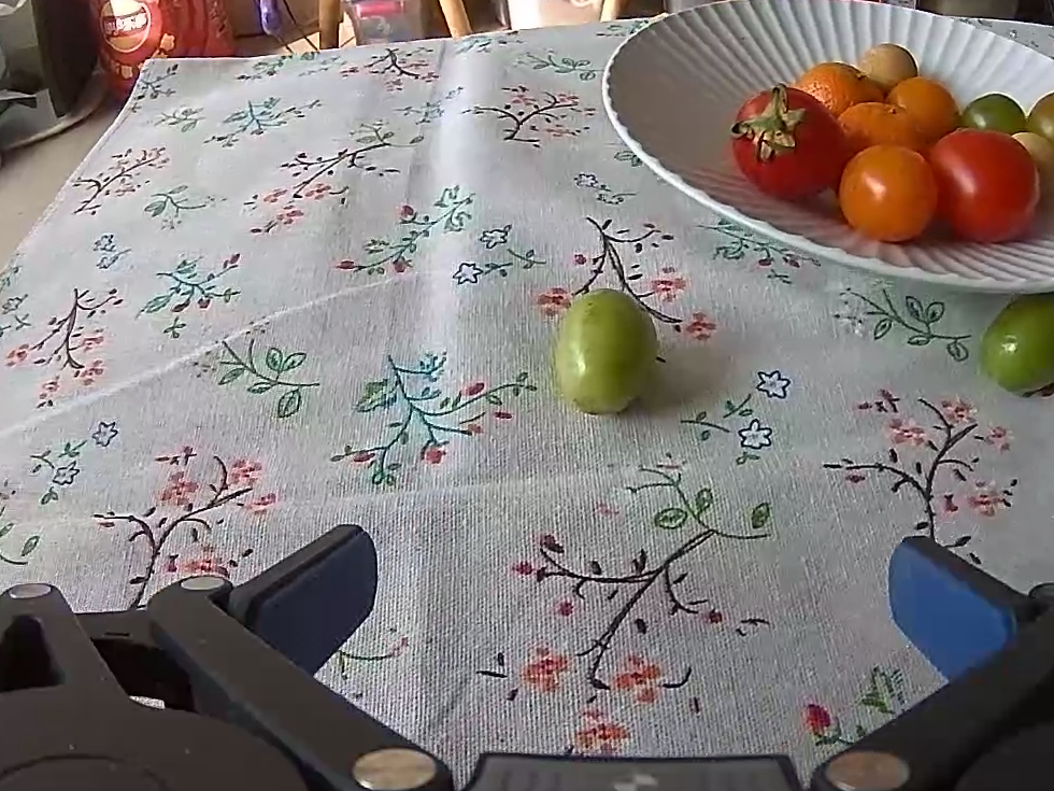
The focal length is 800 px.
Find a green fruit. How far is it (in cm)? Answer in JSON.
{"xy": [606, 342], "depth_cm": 20.4}
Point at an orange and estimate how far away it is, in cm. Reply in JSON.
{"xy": [935, 100], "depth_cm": 27.8}
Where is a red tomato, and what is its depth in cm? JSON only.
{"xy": [988, 178], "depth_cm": 22.1}
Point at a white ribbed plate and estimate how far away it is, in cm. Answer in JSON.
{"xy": [678, 81], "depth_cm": 28.7}
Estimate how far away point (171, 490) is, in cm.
18.9
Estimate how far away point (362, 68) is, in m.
0.369
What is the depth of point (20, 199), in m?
0.923
